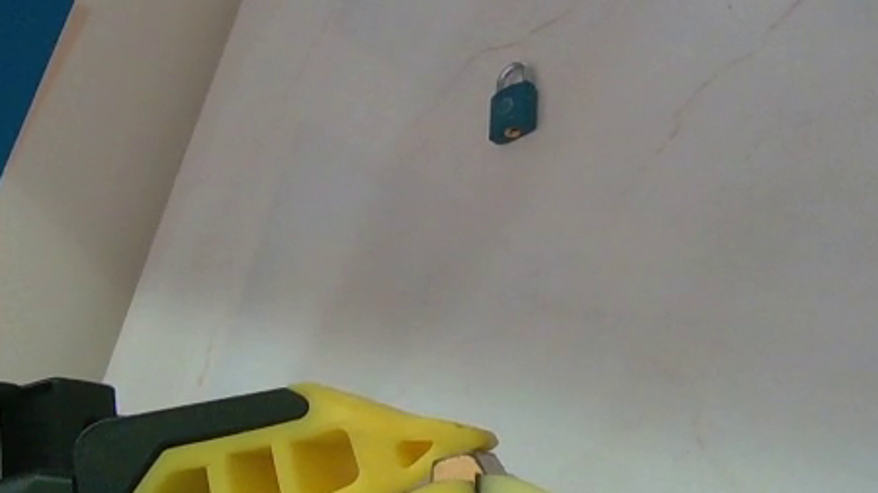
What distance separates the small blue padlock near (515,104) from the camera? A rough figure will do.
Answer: About 37 cm from the camera.
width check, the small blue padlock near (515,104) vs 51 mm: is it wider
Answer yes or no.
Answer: no
